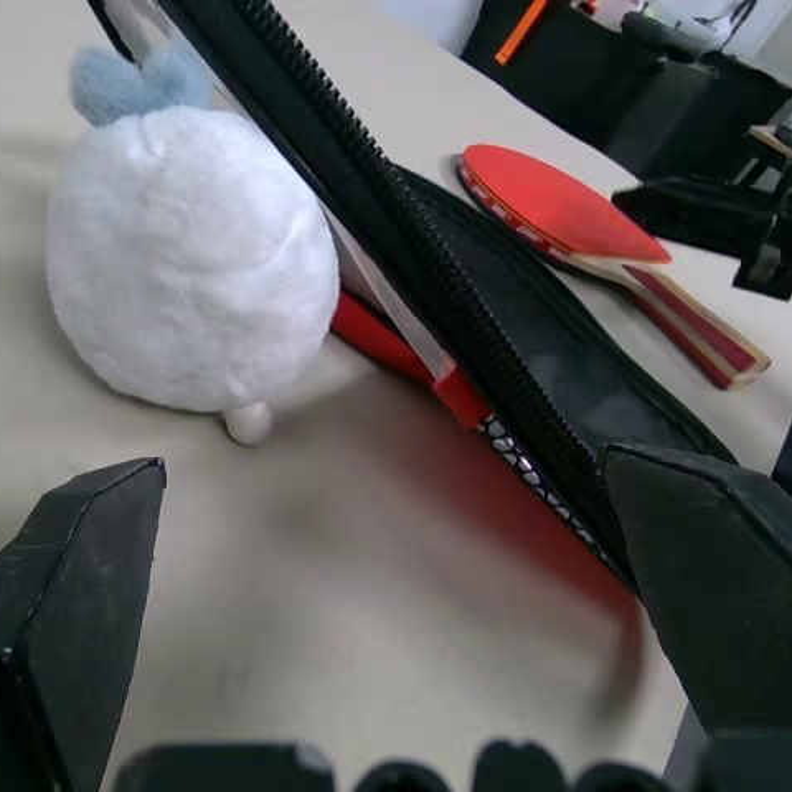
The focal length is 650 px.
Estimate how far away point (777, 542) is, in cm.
6.6
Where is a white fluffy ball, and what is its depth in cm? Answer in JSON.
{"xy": [193, 261], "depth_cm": 12.7}
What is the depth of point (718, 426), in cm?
28.7
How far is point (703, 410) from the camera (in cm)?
29.4
